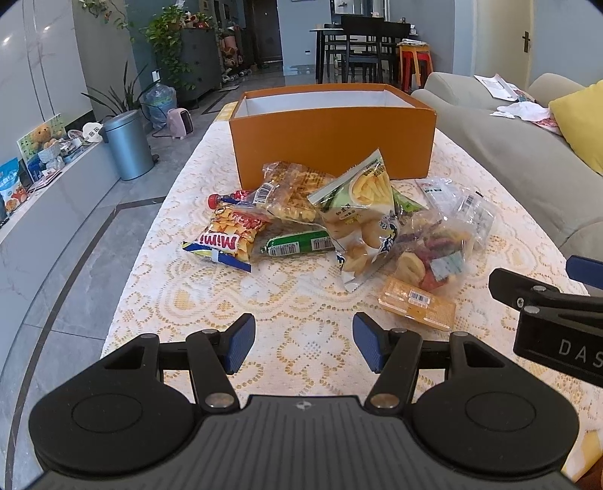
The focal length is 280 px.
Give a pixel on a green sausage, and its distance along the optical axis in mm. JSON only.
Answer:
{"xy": [297, 243], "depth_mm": 299}

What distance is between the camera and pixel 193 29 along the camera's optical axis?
221.3cm

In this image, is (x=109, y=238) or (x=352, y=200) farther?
(x=109, y=238)

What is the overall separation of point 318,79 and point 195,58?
151.9 centimetres

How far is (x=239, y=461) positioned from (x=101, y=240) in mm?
1347

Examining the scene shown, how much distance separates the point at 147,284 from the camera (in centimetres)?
29.3

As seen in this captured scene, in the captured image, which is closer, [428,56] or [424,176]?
[424,176]

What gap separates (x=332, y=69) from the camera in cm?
350.6

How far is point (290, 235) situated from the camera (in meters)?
0.300

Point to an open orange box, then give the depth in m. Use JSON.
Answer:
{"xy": [331, 143], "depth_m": 0.365}

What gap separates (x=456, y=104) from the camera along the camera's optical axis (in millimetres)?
871

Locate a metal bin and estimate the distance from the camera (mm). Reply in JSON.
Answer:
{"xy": [128, 143], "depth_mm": 1325}

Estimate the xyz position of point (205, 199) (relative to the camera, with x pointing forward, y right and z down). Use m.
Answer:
(0.408, -0.147, -0.083)

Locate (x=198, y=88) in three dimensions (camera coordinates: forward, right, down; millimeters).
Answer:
(2612, -1156, -1864)

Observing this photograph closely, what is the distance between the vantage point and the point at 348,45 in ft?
6.904

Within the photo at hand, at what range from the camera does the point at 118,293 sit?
0.813 meters

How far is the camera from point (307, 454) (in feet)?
0.146

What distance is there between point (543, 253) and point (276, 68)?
5796 millimetres

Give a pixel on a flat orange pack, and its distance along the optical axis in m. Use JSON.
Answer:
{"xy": [418, 301], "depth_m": 0.227}

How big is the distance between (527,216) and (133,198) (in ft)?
5.165

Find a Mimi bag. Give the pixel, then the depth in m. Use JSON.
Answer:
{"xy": [230, 235], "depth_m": 0.293}

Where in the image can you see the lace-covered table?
(301, 301)
